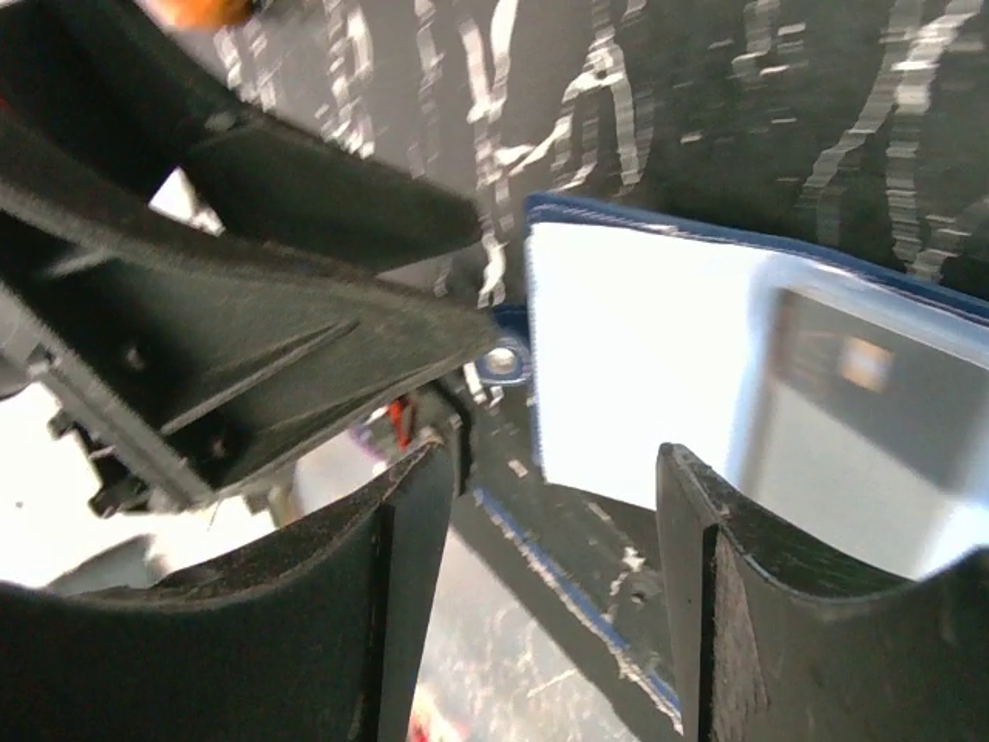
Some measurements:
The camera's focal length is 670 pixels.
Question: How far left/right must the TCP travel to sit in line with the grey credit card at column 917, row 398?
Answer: 81 mm to the right

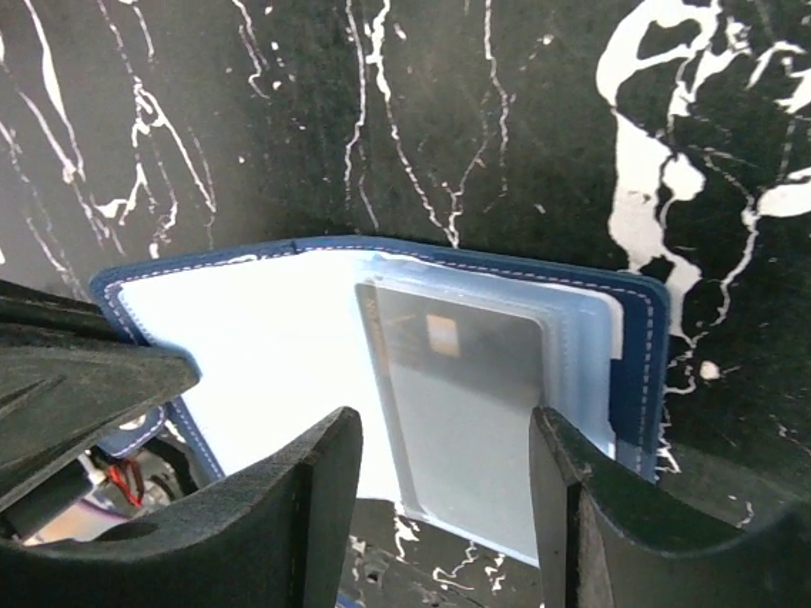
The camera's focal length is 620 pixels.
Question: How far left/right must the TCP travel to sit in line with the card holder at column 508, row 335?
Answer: 16 mm to the right

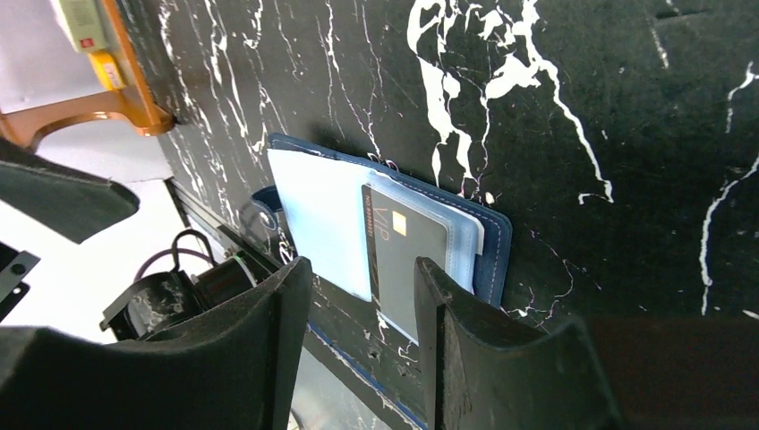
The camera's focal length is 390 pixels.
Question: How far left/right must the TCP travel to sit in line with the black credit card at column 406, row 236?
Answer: 20 mm to the right

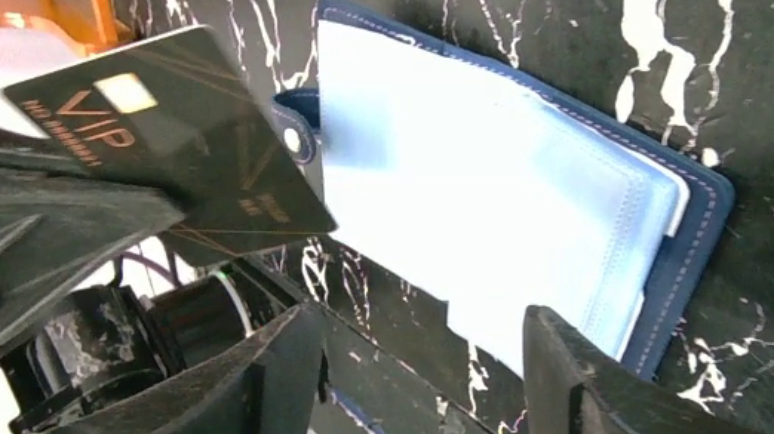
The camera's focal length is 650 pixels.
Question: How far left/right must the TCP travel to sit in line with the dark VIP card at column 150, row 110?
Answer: 66 mm to the left

